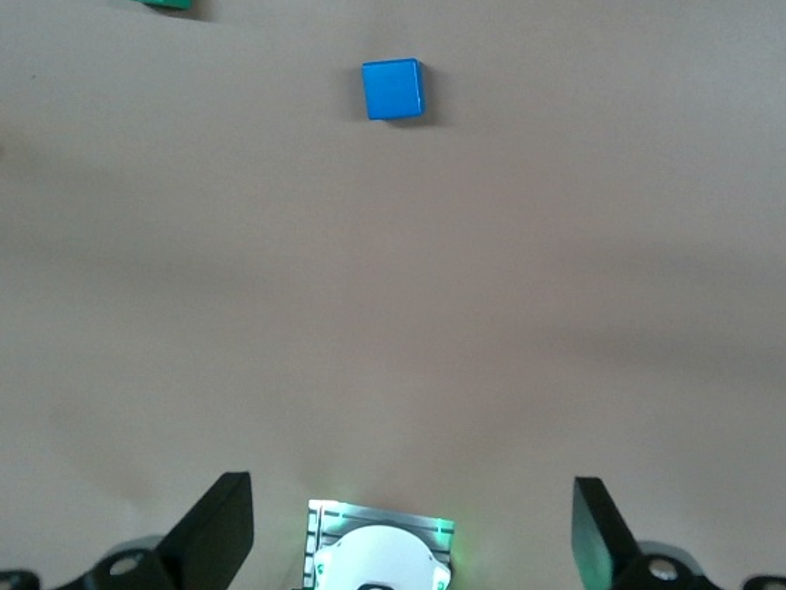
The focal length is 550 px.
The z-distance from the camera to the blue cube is twenty inches.
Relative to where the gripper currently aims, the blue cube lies two inches to the left and eight inches up.
